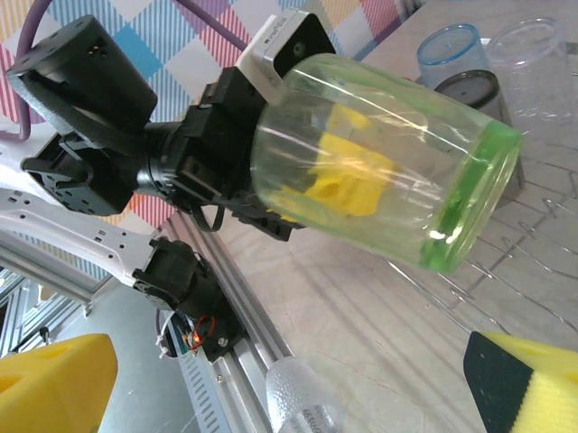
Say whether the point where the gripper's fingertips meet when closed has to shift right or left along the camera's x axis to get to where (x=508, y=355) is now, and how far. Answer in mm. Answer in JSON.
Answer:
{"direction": "right", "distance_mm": 47}

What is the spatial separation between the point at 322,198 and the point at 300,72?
0.048 meters

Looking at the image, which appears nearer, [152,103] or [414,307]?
[152,103]

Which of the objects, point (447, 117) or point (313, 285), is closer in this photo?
point (447, 117)

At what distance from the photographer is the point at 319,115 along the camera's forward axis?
12.1cm

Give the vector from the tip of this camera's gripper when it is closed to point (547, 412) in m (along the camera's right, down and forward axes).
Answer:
(0.047, 0.001, -0.027)

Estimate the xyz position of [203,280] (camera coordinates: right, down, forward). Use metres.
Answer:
(-0.125, 0.096, 0.548)

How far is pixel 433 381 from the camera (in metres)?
0.356

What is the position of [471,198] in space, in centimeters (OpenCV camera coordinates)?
(5.5, -0.6, 10.4)

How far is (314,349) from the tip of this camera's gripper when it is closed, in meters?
0.376

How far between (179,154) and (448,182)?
5.04 inches

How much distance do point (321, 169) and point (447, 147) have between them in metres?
0.040

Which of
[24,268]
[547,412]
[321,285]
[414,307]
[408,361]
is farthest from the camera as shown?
[24,268]

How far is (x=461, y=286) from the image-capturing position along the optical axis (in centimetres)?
39.7

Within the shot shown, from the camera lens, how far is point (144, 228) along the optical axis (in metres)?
0.812

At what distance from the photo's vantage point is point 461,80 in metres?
0.350

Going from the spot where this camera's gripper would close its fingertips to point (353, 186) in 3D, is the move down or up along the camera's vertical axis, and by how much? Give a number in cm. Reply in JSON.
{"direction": "up", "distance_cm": 4.5}

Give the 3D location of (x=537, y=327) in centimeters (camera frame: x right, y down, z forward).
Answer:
(24.3, 10.5, 33.7)

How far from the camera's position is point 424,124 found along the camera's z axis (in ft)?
0.361

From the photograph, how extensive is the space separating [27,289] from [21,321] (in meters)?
0.135

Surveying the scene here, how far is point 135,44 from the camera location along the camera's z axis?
635 millimetres

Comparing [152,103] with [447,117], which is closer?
[447,117]

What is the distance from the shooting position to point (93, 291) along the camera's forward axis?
80.1 centimetres

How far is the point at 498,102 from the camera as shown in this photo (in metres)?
0.327

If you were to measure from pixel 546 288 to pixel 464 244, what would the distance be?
0.323 meters

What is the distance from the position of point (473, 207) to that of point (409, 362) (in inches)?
12.84

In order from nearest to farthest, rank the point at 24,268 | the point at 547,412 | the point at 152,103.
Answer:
1. the point at 547,412
2. the point at 152,103
3. the point at 24,268
